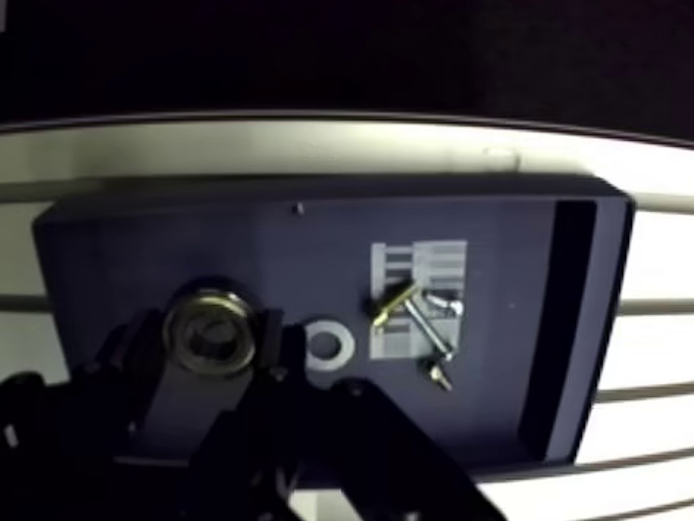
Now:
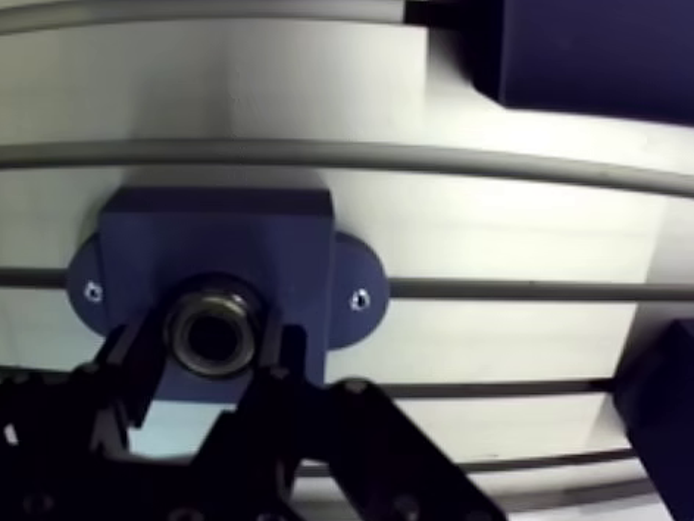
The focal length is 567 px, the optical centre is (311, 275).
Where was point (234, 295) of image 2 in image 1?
moved
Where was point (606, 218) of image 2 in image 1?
hidden
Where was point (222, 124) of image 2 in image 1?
out of view
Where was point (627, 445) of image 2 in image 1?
out of view
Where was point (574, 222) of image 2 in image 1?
hidden
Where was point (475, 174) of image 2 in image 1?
hidden
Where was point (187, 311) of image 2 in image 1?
moved
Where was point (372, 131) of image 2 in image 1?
hidden
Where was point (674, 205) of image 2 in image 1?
[327, 496]
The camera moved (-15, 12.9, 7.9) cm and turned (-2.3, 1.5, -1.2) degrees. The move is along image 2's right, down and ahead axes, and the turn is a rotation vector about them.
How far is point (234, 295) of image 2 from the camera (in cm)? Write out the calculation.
Same point in image 1: it moved, so can't triangulate
Depth ≈ 17.2 cm
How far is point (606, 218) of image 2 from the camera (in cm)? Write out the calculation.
Same point in image 1: hidden, so can't triangulate
Depth ≈ 19.8 cm
